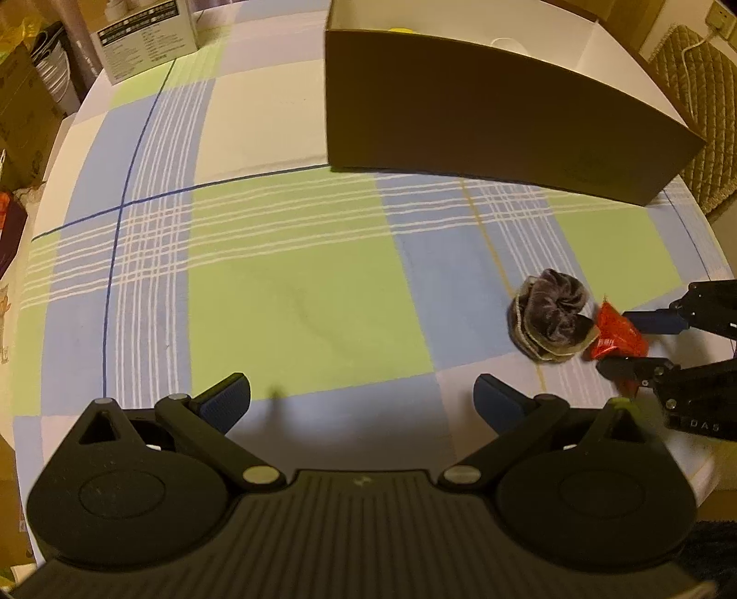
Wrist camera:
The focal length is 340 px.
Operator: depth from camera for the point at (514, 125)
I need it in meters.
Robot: The camera is 0.204 m from the point at (514, 125).
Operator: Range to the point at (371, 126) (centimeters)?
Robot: It's 21.4 cm away.
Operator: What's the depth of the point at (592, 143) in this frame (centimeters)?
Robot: Looks like 20.6 cm.
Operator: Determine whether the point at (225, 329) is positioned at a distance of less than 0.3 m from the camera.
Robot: Yes.
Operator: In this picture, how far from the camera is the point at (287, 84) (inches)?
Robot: About 11.8 in.
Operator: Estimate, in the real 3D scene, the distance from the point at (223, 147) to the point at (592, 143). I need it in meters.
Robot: Looks like 0.306 m.
